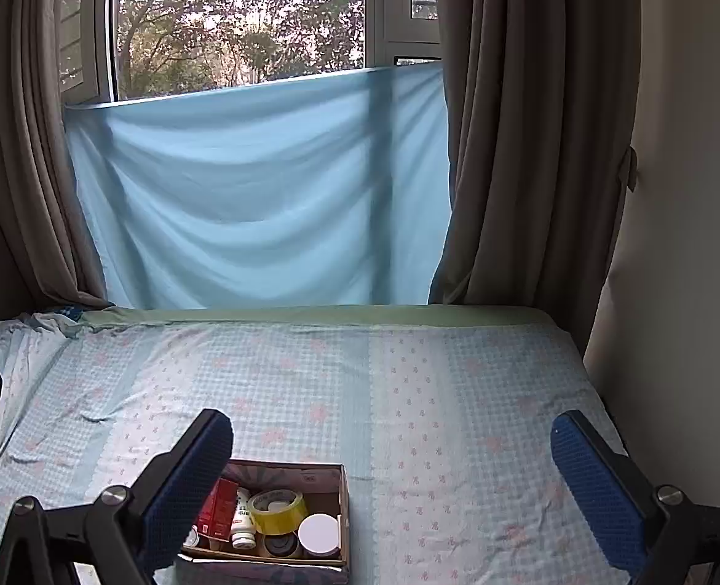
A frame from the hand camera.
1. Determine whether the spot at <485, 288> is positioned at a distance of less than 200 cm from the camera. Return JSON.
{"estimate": true}
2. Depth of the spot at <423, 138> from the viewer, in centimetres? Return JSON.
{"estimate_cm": 98.6}
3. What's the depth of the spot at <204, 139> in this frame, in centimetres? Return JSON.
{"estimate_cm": 100.3}
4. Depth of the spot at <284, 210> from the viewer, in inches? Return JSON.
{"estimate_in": 44.1}
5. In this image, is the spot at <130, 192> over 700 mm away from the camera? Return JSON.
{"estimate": true}
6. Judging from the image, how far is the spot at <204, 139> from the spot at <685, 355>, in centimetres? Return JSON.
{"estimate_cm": 137.4}
